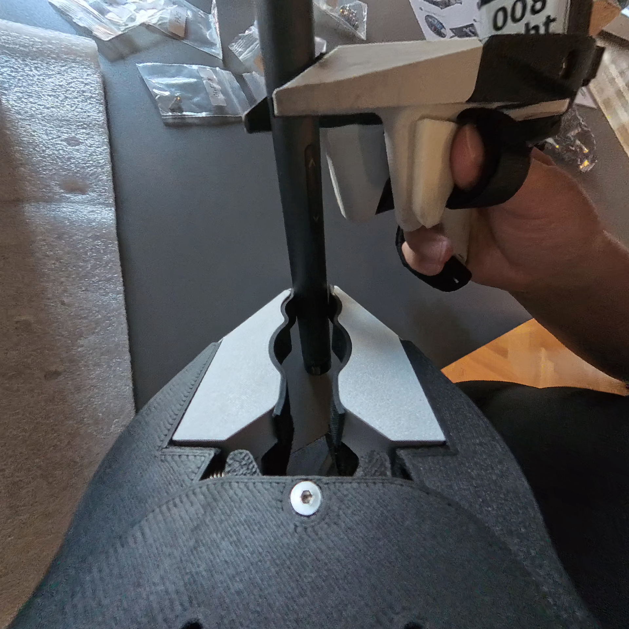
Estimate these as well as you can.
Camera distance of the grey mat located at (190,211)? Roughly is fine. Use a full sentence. In camera coordinates, the grey mat located at (190,211) has a depth of 159 mm.
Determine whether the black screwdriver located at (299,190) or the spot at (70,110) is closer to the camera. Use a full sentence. Of the two, the black screwdriver located at (299,190) and the spot at (70,110), the one nearest the camera is the black screwdriver located at (299,190).
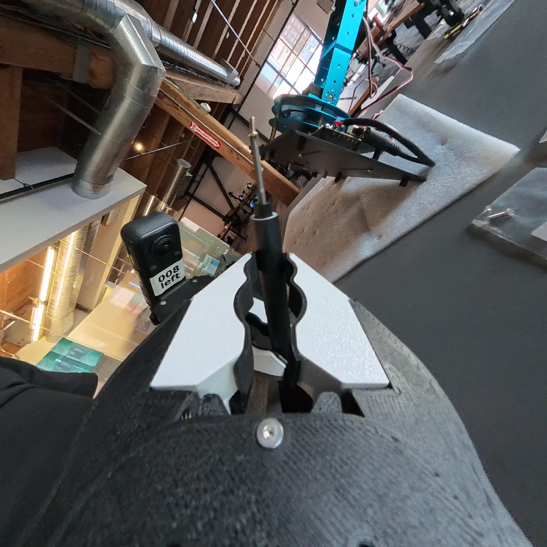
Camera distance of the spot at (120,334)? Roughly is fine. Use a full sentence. In camera coordinates, the spot at (120,334) has a depth of 2193 mm.
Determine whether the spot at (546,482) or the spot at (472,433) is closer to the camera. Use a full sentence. Of the two, the spot at (546,482) and the spot at (472,433), the one nearest the camera is the spot at (546,482).
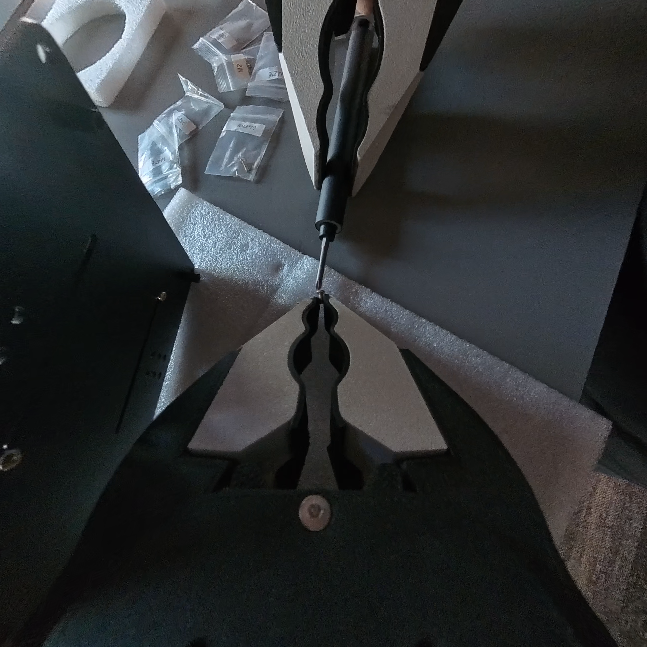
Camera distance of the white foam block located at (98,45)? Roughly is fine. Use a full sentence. In camera coordinates, the white foam block located at (98,45) has a depth of 260 mm.
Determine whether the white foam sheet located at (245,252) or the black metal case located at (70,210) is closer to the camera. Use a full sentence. Of the two, the white foam sheet located at (245,252) and the black metal case located at (70,210), the one nearest the camera is the black metal case.
